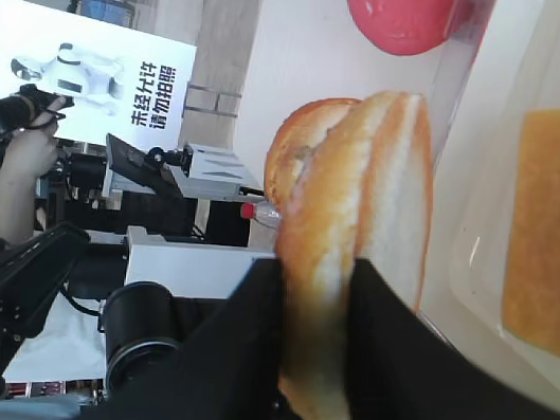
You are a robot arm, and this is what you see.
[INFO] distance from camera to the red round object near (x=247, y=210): 1.099 m
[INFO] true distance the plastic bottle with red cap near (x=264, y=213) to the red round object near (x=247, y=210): 0.037 m
